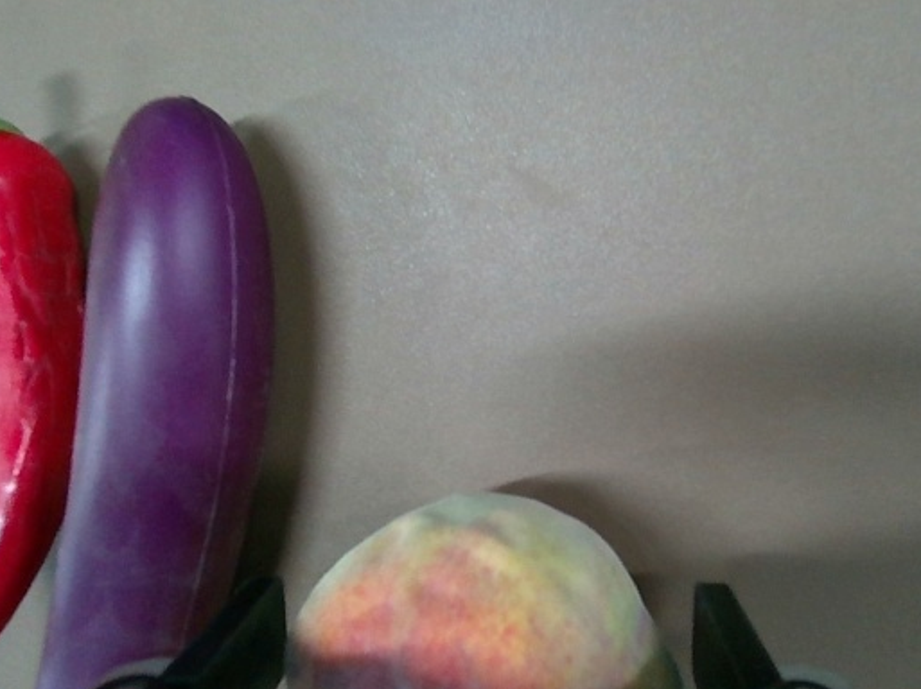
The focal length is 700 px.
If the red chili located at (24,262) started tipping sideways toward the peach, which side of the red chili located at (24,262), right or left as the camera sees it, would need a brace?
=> Right
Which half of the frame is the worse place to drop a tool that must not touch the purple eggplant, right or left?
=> Left
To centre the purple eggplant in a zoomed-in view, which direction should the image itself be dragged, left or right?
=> Right
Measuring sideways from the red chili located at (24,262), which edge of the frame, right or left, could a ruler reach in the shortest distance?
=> Left
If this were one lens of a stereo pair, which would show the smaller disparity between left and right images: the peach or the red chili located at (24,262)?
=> The red chili
